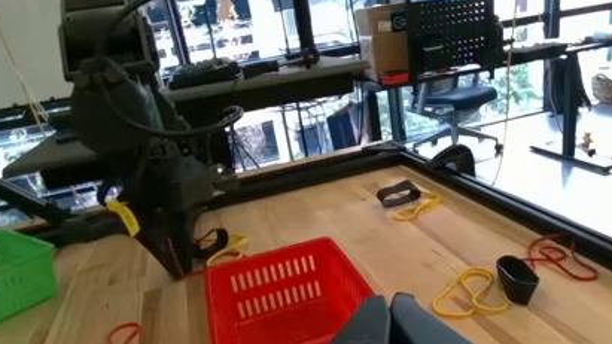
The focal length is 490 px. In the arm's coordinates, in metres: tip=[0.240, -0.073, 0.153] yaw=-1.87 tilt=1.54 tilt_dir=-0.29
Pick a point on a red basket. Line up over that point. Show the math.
Red basket: pixel (288, 292)
Spot straight below the gripper: below the picture
Error right in the picture ~ -0.084 m
Error up in the picture ~ 0.288 m
Picture right, in the arm's axes = (cos(yaw), sin(yaw)) = (cos(-1.87), sin(-1.87)) = (-0.295, -0.956)
Picture up, in the arm's axes = (-sin(yaw), cos(yaw)) = (0.956, -0.295)
Move = error right * picture right + error up * picture up = -0.084 * (-0.295, -0.956) + 0.288 * (0.956, -0.295) = (0.300, -0.005) m
New position = tip + move = (0.240, -0.073) + (0.300, -0.005) = (0.540, -0.078) m
Length of the move = sqrt(0.300**2 + (-0.005)**2) = 0.300 m
Lined up before the move (within 0.02 m)? 0.300 >= 0.02, so no
